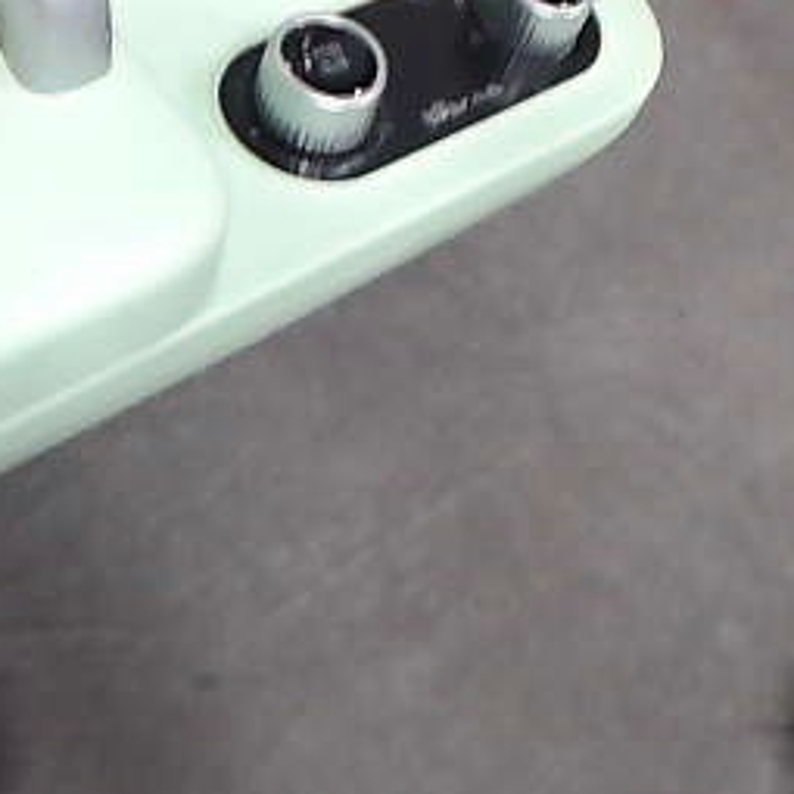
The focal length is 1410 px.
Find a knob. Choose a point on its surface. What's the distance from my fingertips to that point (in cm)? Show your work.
Where the fingertips would meet: pixel (414, 708), depth ≈ 12.3 cm
Knob: pixel (322, 79), depth ≈ 36.9 cm
Ahead = object depth - fingertip depth = 36.9 - 12.3 = 24.6 cm
Right of the fingertips ≈ -2.2 cm
Down from the fingertips ≈ -10.5 cm
Straight-line distance = √(ahead² + right² + down²) = √(24.6² + (-2.2)² + (-10.5)²) = 26.8 cm
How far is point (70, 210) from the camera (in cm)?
30.8
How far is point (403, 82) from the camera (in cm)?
40.0
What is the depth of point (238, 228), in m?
0.359
